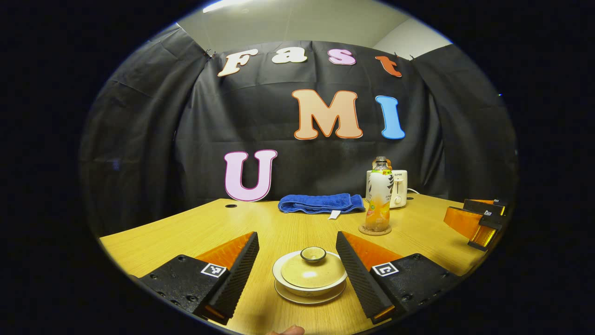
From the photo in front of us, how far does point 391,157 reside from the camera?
0.676 meters

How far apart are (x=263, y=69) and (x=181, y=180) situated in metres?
0.885

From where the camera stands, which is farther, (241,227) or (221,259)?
(241,227)

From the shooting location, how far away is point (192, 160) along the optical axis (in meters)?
0.671

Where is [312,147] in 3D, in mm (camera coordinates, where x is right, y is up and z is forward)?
(78, 123, 716)

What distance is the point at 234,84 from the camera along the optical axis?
0.720m

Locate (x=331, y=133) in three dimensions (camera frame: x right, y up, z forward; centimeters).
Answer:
(17.4, 20.4, 70.7)

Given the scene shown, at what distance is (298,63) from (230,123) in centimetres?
58.5

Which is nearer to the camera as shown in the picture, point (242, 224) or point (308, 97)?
point (242, 224)

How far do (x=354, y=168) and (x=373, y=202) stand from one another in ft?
1.452

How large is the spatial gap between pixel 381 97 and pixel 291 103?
527mm

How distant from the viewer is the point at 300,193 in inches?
28.87

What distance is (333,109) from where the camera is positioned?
0.697 m

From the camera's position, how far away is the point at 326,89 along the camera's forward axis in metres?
0.696

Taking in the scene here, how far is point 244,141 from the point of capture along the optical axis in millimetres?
737

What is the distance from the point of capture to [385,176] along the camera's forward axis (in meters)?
0.284

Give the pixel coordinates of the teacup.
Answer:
(310,275)

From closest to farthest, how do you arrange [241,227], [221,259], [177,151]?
1. [221,259]
2. [241,227]
3. [177,151]

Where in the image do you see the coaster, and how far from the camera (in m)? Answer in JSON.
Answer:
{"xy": [374, 229], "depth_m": 0.296}

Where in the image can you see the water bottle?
(380, 197)

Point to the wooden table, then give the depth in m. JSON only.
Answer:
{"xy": [195, 233], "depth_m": 0.273}
